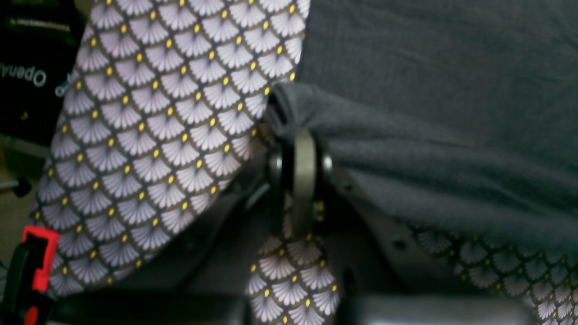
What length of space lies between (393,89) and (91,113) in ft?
0.905

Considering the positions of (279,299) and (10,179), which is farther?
(10,179)

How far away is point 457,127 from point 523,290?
0.174 meters

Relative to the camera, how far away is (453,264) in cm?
23.4

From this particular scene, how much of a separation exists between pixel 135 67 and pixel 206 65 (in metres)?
0.062

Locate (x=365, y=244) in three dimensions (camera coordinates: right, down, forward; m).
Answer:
(0.020, 0.022, 0.068)

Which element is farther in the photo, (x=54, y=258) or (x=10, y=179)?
(x=10, y=179)

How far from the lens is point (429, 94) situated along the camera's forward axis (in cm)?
23.7

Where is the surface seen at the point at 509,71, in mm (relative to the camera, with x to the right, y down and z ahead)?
(212, -93, 238)

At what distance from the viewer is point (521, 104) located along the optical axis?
23.6cm

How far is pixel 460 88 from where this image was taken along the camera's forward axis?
0.778 ft

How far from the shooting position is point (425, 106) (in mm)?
237

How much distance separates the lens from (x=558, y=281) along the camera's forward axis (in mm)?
241

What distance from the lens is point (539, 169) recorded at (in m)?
0.218

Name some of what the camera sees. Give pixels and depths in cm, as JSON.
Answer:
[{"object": "T-shirt", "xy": [433, 113], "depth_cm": 23.7}]

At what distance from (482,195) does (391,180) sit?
85 mm

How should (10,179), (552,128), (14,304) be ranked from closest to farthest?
(14,304) < (552,128) < (10,179)

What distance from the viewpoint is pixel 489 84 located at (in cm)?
23.8
